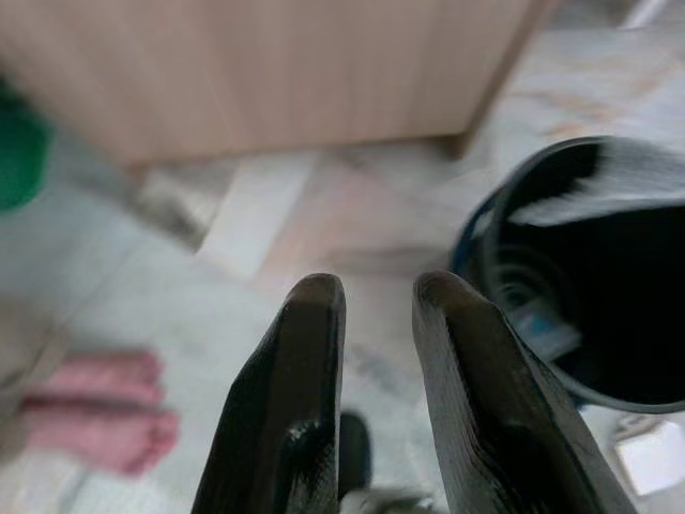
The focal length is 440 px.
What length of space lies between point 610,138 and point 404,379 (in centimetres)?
41.9

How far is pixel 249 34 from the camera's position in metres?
0.441

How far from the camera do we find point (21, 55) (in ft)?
1.416

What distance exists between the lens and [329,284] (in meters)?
0.090

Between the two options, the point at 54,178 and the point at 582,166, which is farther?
the point at 54,178

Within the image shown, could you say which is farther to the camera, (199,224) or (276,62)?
(199,224)

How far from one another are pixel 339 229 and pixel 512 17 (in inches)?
15.65

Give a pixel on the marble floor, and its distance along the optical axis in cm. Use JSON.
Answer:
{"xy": [161, 268], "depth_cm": 70.7}

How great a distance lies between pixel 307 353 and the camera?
6.6cm

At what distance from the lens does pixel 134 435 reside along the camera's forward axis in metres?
0.610

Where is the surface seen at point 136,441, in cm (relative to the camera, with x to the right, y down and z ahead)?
(-30.0, 26.0, 61.1)

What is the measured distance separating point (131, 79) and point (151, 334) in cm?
37.9

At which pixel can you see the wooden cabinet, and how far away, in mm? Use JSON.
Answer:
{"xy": [268, 63], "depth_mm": 484}

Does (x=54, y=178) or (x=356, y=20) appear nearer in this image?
(x=356, y=20)

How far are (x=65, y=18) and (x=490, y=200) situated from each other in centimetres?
46.2

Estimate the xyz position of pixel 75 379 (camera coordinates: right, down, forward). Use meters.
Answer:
(-0.374, 0.166, 0.590)

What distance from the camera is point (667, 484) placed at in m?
0.630

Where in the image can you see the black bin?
(582,268)

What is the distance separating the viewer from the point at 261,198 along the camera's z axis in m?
0.740

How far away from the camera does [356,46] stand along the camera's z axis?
0.474 m
